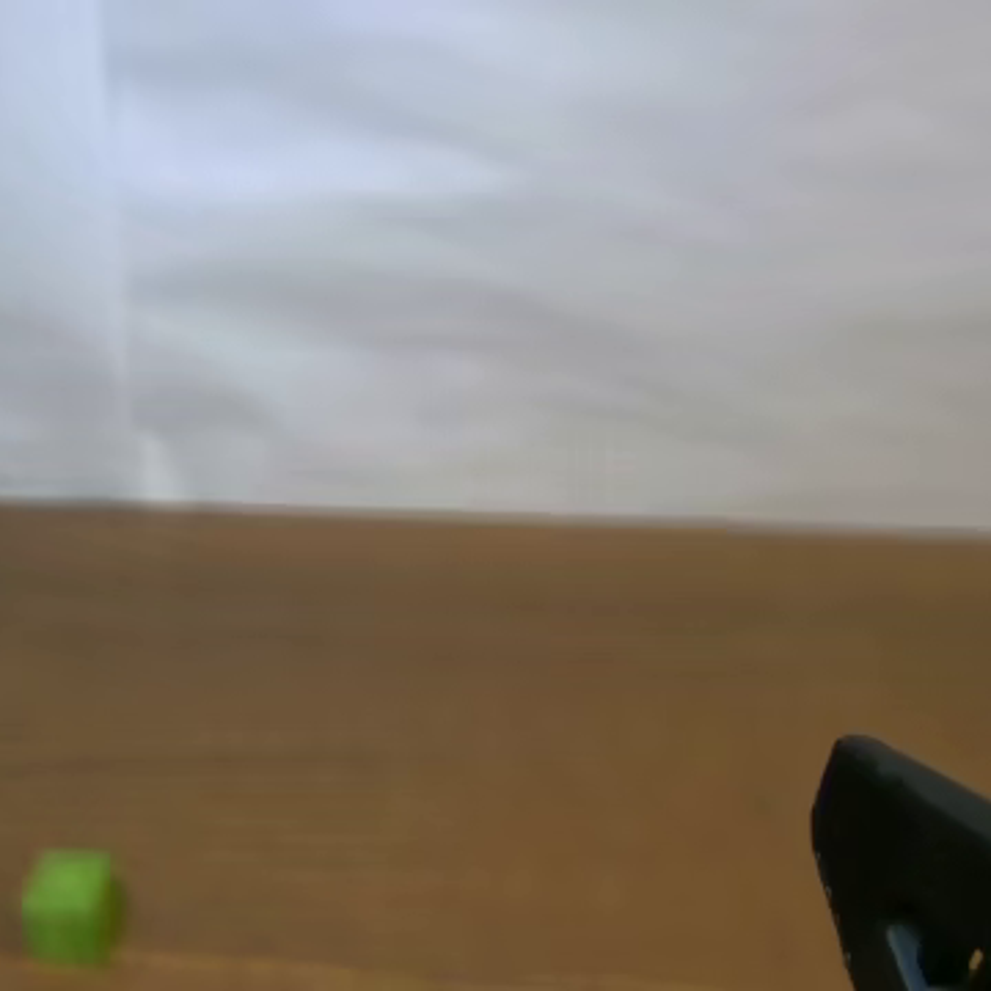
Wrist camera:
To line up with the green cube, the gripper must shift left.
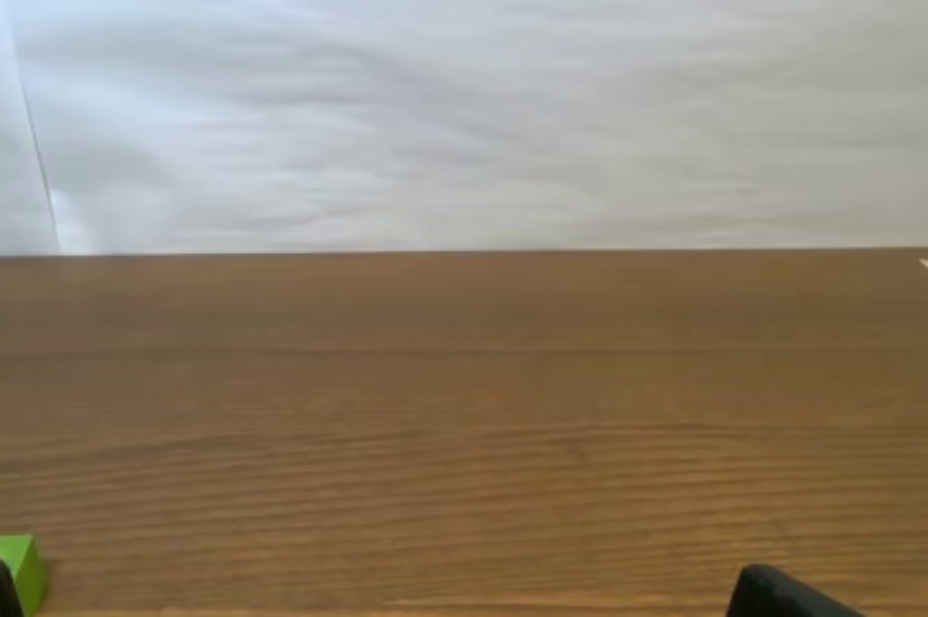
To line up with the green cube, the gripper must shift left.
